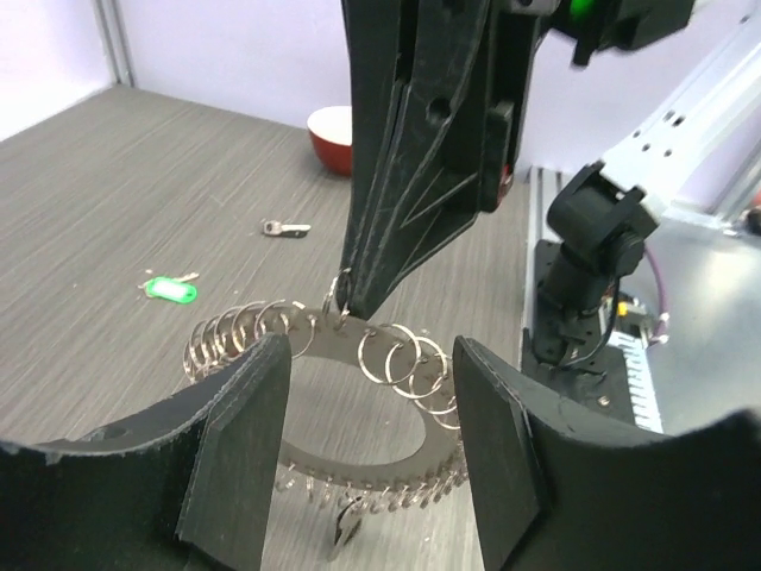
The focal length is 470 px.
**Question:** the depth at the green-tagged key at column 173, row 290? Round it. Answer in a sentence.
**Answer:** In camera coordinates, the green-tagged key at column 173, row 290 has a depth of 18 inches.

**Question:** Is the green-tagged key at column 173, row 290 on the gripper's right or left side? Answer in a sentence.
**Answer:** The lateral correction needed for the green-tagged key at column 173, row 290 is to the left.

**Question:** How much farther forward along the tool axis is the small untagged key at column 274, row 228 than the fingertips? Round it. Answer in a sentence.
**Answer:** Along the gripper's pointing direction, the small untagged key at column 274, row 228 lies ahead of the fingertips by 13 inches.

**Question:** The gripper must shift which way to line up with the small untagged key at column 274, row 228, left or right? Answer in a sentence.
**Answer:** To bring the tool in line with the small untagged key at column 274, row 228, nudge it left.

